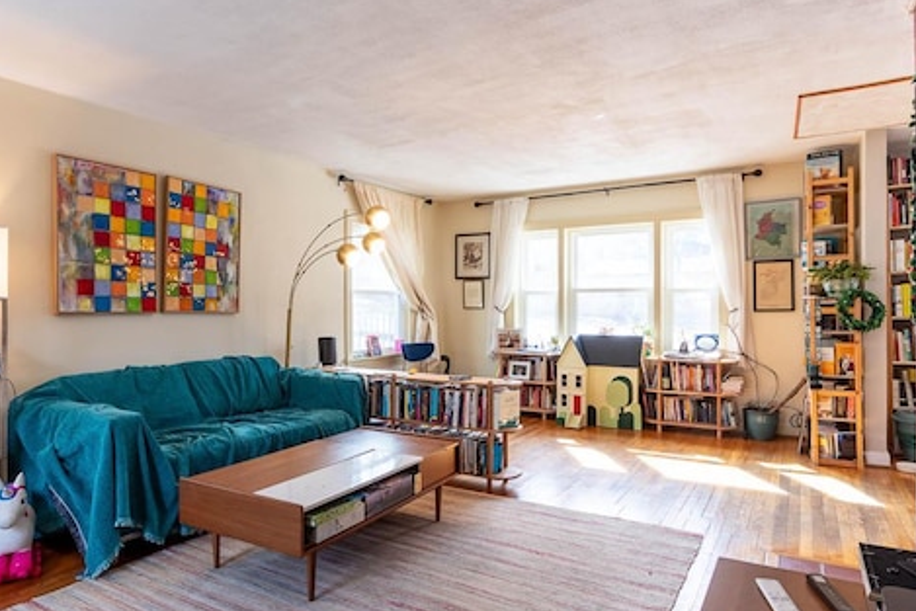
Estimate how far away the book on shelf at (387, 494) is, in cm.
274.7
